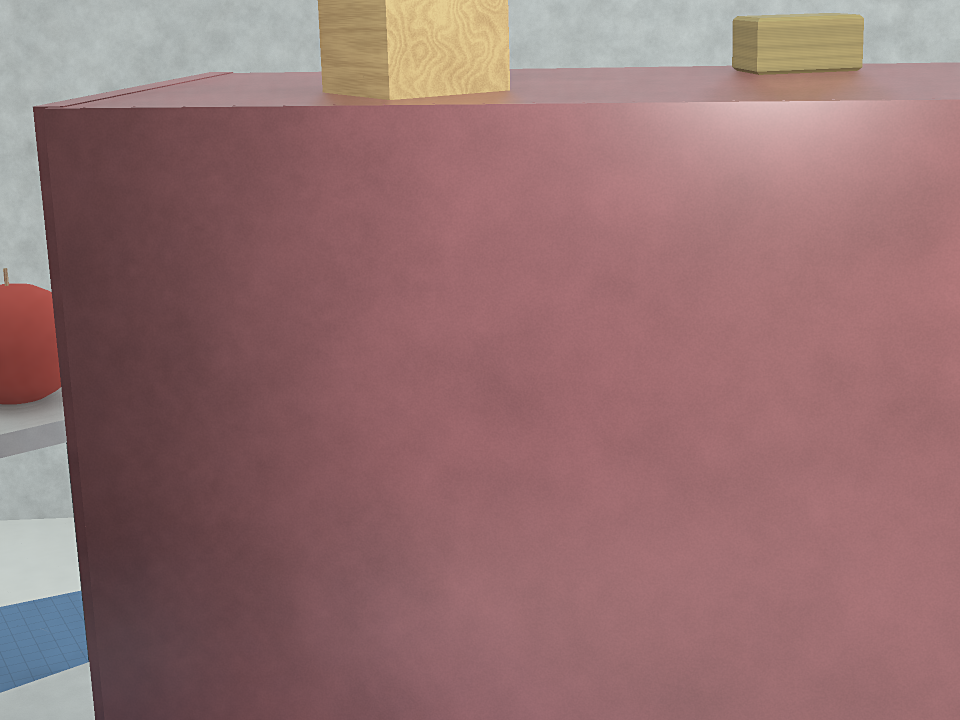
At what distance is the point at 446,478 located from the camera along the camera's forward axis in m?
0.57

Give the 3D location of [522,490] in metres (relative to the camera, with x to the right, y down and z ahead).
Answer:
(0.016, 0.049, 0.562)

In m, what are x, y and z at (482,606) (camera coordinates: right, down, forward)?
(0.001, 0.094, 0.577)

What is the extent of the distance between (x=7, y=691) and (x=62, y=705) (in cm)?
5.0

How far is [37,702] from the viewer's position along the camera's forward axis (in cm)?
102.4

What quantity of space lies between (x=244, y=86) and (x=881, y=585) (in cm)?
33.0

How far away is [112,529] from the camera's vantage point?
0.60 meters

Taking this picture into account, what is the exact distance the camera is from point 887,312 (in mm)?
518

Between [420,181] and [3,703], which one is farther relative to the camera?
[3,703]

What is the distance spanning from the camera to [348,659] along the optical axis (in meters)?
0.59

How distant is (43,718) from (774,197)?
27.12 inches

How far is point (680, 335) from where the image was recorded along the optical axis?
534 millimetres

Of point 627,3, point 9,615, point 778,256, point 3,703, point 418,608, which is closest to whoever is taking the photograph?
point 778,256

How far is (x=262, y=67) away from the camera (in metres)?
3.21

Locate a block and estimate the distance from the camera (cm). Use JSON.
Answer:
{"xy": [797, 43], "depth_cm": 62.1}

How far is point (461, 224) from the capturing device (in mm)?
541

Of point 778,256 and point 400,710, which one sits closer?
point 778,256

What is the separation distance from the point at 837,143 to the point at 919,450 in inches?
4.39
